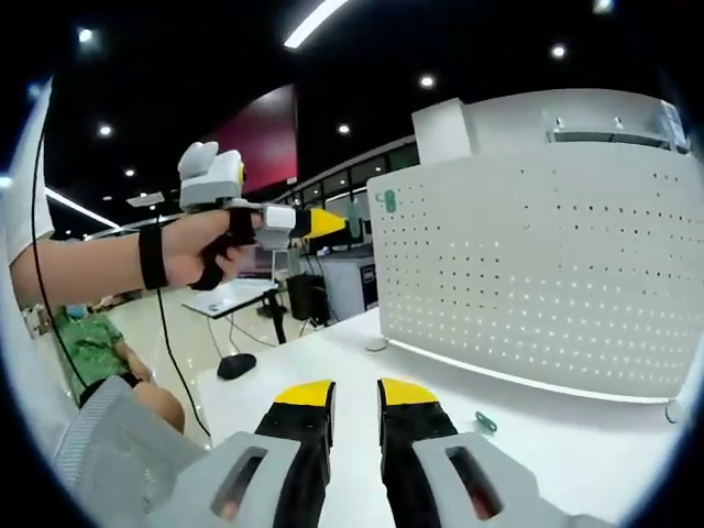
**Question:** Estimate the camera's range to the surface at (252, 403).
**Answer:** 332 millimeters.

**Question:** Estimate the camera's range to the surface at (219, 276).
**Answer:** 212 millimeters.

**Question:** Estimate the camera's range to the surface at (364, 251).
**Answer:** 2906 millimeters.

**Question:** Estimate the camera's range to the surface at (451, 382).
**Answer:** 343 millimeters.

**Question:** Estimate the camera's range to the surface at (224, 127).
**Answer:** 637 millimeters.

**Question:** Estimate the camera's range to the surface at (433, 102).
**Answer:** 2496 millimeters.

